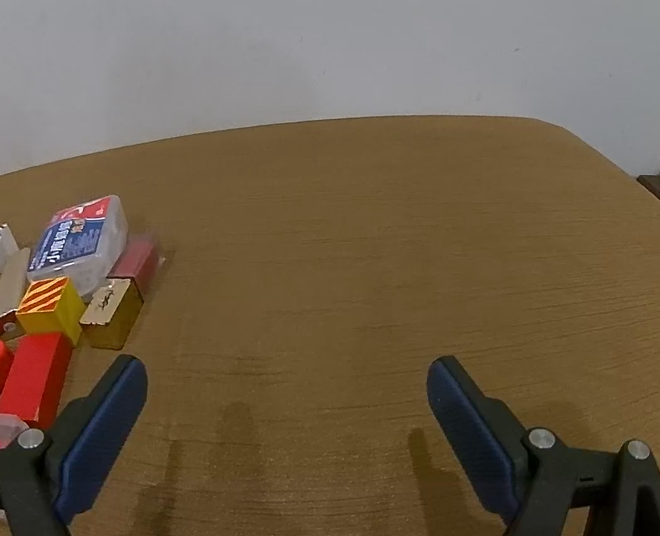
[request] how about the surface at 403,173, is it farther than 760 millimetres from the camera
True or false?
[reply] false
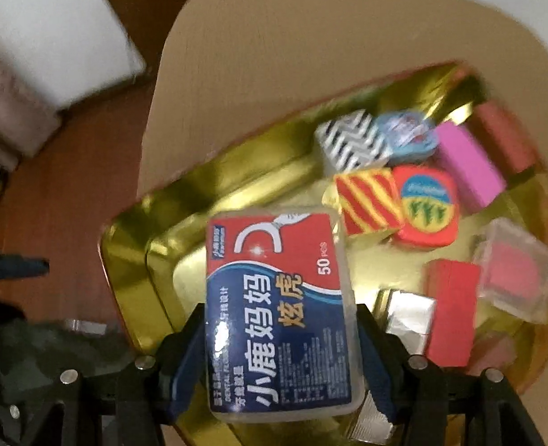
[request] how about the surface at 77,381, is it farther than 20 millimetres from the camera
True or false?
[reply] true
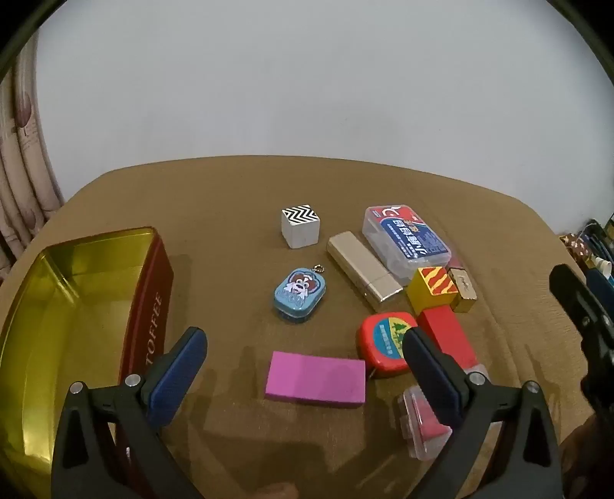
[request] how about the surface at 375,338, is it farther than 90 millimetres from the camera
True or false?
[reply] true
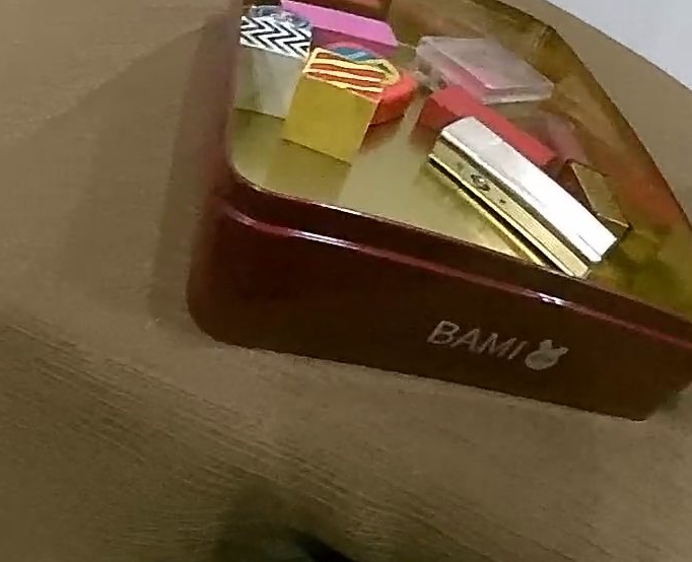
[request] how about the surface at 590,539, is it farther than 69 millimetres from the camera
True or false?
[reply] true
